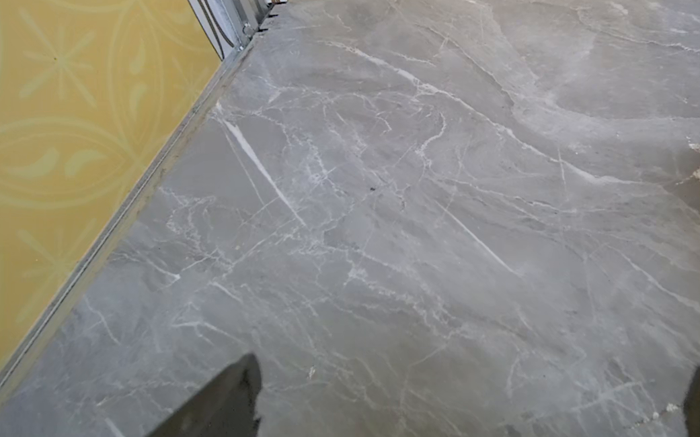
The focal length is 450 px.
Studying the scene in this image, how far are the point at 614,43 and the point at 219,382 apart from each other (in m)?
0.349

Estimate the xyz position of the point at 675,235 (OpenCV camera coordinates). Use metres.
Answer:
(0.167, 0.011, 0.205)

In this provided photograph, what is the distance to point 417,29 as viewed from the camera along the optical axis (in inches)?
15.35

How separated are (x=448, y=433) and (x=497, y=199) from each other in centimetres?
11.7

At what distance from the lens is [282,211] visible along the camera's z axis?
0.297 metres

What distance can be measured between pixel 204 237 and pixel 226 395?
8.37 inches

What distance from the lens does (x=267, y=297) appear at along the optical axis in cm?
26.2

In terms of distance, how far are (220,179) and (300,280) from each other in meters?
0.106

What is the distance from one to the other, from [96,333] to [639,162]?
30.8cm

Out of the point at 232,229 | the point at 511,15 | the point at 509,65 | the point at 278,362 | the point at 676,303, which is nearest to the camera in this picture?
the point at 676,303

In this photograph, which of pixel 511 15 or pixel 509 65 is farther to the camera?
pixel 511 15

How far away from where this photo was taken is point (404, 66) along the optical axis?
0.359 m

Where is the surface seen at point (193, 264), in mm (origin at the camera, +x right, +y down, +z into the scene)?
(-83, 21, 292)

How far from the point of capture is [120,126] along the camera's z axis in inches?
15.94

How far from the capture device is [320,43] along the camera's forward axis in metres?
0.413

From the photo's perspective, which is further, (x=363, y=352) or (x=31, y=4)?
(x=31, y=4)

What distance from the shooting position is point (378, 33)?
40.1 centimetres

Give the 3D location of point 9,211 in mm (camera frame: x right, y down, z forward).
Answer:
(-198, -9, 337)

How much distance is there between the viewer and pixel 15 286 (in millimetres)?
344

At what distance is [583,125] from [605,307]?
0.122m

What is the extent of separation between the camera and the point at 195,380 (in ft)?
0.810

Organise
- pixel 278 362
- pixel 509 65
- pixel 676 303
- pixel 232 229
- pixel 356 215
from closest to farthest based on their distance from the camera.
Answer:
pixel 676 303
pixel 278 362
pixel 356 215
pixel 232 229
pixel 509 65

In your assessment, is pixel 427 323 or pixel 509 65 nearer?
pixel 427 323
